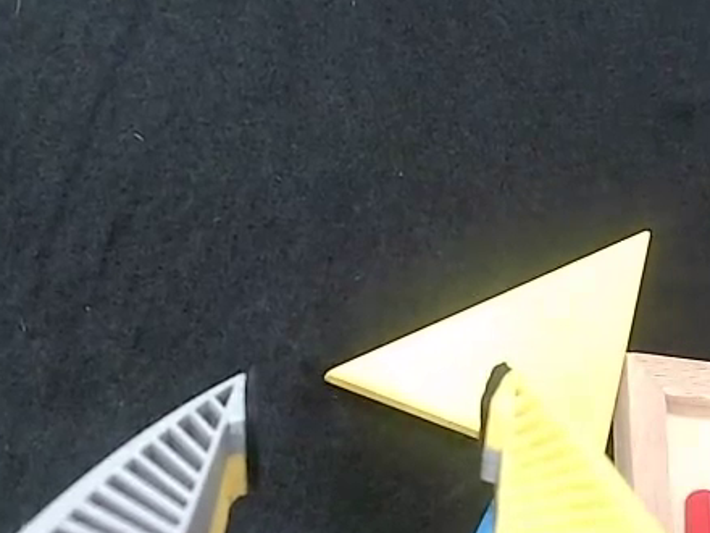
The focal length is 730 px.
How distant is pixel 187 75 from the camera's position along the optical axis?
0.615 feet

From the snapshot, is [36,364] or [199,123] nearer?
[36,364]

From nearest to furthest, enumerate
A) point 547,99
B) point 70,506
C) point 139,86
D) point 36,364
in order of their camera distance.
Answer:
point 70,506, point 36,364, point 139,86, point 547,99

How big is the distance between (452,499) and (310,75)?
112 millimetres

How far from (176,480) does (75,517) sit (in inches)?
0.62

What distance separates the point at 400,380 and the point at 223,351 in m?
0.041

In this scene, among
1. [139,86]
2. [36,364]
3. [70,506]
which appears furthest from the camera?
[139,86]

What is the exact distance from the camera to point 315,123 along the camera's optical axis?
0.190 m

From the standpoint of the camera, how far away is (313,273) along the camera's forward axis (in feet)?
0.584

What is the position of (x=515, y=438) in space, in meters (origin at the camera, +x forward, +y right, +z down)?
(0.122, 0.026, 0.028)

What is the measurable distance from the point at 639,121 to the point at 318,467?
0.128 m

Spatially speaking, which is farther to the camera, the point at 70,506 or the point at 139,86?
the point at 139,86

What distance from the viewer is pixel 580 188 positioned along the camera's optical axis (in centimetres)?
19.9

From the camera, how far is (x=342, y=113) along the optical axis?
0.192 m

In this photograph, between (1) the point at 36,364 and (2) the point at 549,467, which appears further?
(1) the point at 36,364

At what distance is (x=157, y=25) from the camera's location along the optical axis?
19.0 cm

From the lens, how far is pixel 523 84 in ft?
0.672

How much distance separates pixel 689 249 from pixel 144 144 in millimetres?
143

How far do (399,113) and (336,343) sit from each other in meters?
0.064

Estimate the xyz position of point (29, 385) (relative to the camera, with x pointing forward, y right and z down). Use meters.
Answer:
(0.158, -0.072, 0.026)

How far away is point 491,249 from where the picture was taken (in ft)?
0.619

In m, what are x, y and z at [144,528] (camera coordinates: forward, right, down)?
(0.093, -0.027, 0.034)

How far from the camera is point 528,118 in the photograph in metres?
0.202
